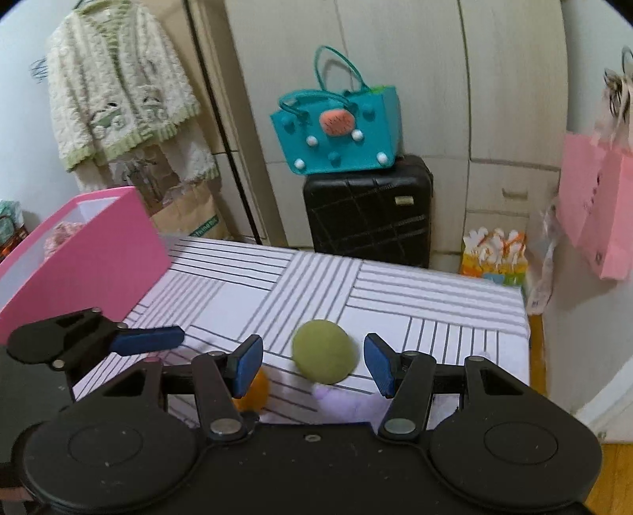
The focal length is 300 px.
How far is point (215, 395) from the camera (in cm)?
7.3
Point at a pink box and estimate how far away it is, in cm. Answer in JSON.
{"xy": [108, 265], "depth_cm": 24.1}
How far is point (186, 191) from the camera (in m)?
1.055
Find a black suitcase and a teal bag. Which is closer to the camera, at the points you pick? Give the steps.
Black suitcase: pixel (374, 215), depth: about 74.4 cm
Teal bag: pixel (326, 131), depth: about 64.2 cm
Depths: 64.2 < 74.4
Closer: teal bag
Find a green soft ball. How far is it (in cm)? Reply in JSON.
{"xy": [324, 353], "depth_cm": 16.6}
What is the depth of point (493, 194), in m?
0.803
